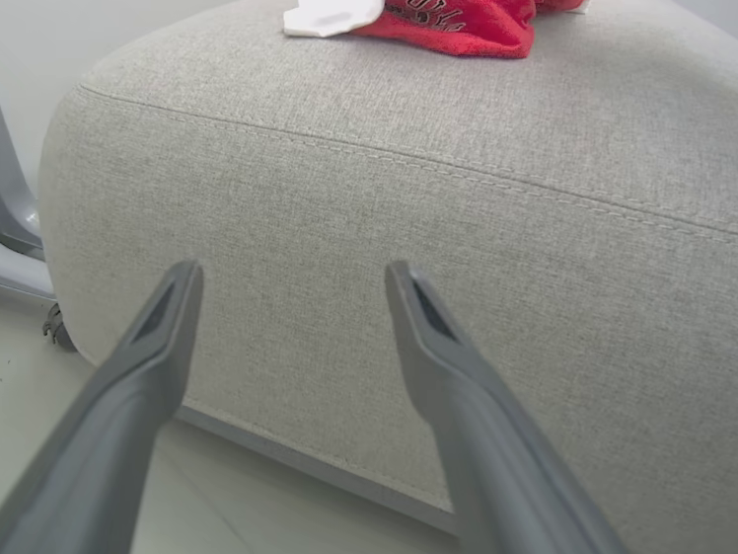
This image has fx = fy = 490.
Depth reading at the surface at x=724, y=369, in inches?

I'd estimate 8.7 inches.

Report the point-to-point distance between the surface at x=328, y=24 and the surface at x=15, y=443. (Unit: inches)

Best guess: 18.3 inches.

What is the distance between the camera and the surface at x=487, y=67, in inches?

Somewhere near 10.7 inches.

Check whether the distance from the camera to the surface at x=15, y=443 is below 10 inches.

no

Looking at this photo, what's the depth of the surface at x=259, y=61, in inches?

I'd say 10.7 inches.

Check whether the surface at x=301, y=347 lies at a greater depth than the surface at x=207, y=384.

no

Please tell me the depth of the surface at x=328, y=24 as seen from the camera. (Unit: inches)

Approximately 11.5 inches.

